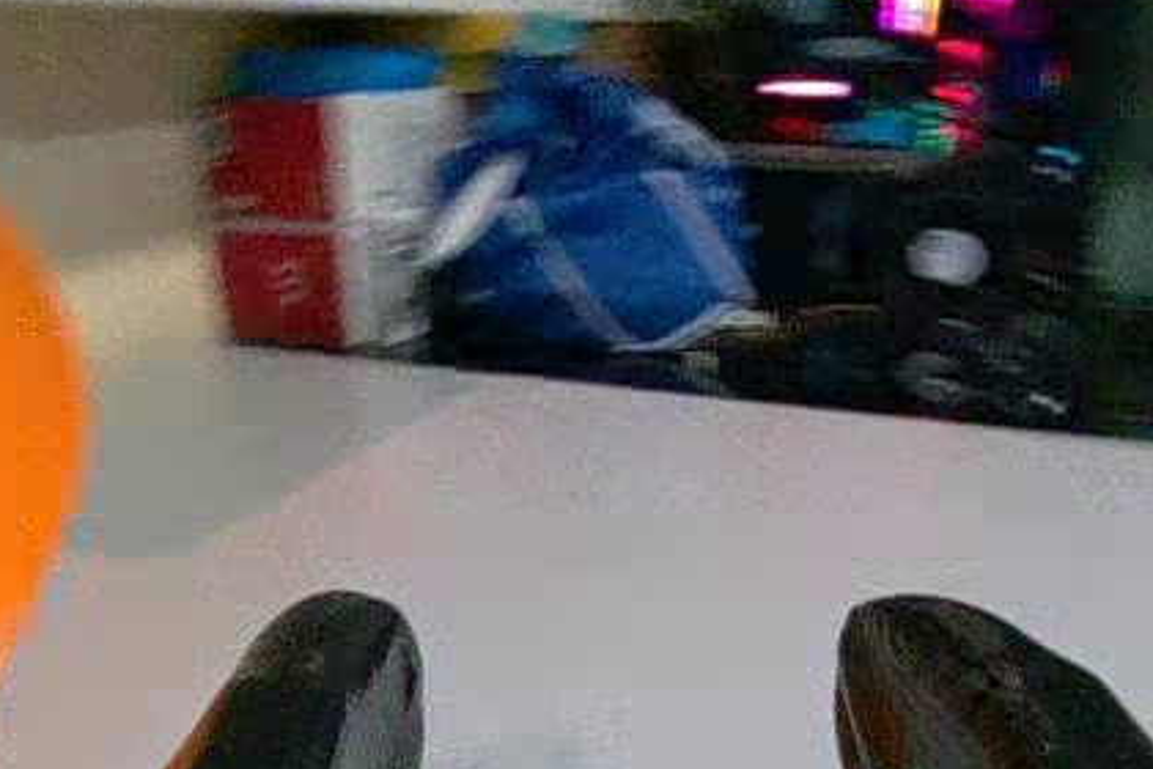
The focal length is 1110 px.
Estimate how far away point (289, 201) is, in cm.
94.5
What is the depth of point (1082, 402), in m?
0.907
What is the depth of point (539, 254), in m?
0.927
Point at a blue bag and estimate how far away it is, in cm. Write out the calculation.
Position in the image: (588, 234)
Endpoints: (446, 205), (742, 205)
Span in the image = 742 - 446 = 296 px
Actual span ≈ 26.0 cm
Distance from the camera = focal length * actual span / span in the image = 1110 * 26.0 / 296 = 97.5 cm
